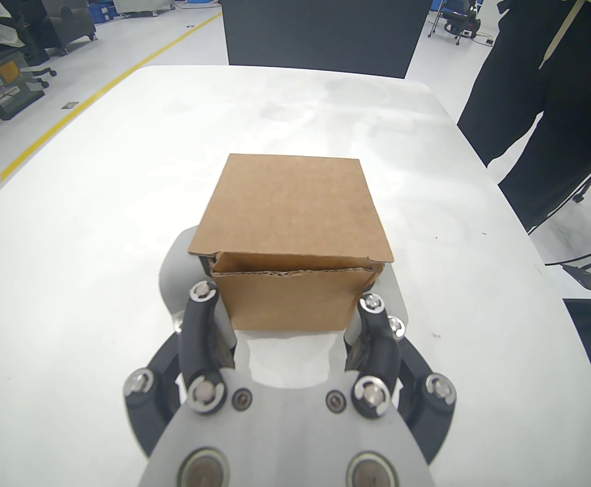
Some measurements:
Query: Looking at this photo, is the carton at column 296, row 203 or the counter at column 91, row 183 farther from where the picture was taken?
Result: counter
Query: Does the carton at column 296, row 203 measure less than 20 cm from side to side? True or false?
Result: true
